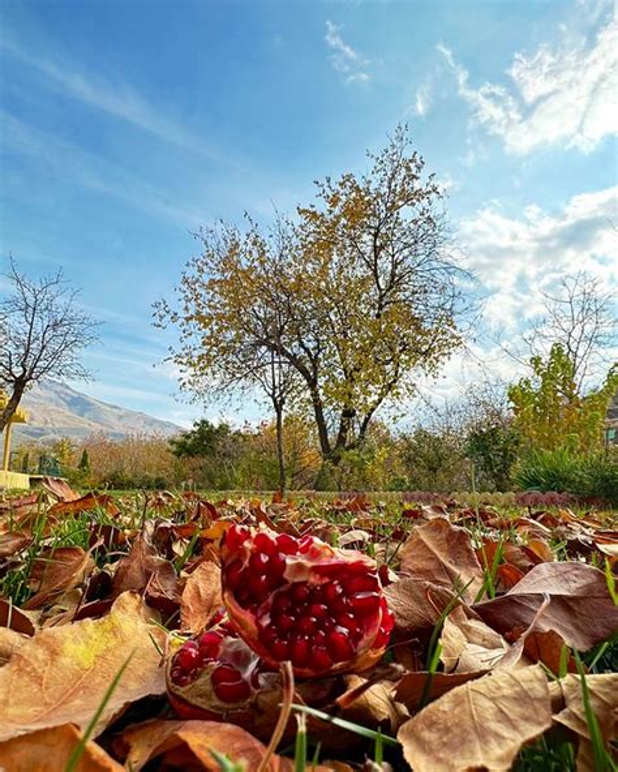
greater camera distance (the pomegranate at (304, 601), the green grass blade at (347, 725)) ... the pomegranate
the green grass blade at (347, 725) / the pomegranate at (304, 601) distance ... 6.5 cm
